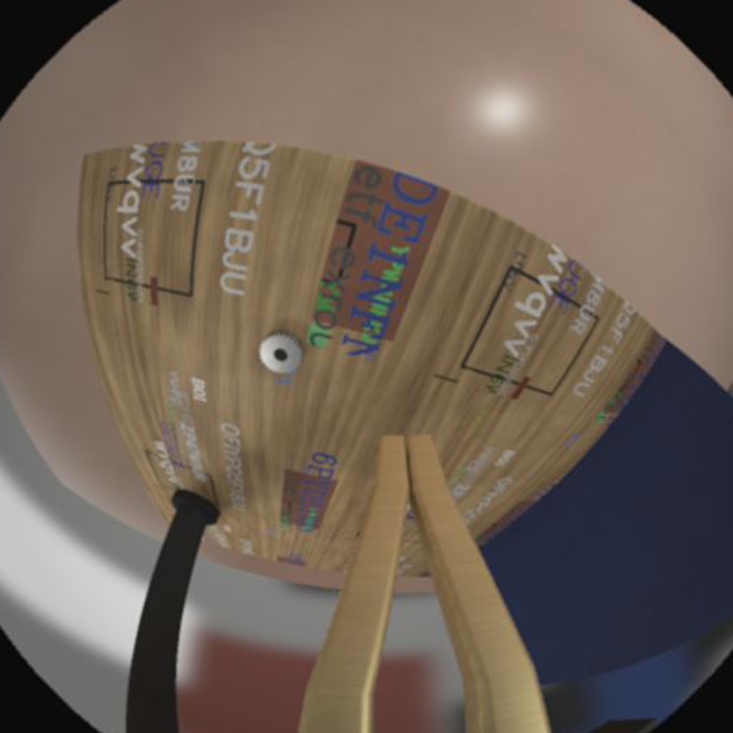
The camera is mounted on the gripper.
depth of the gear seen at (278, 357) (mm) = 219
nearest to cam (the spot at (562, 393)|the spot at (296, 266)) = spot at (296, 266)
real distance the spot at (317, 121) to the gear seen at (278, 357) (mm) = 957
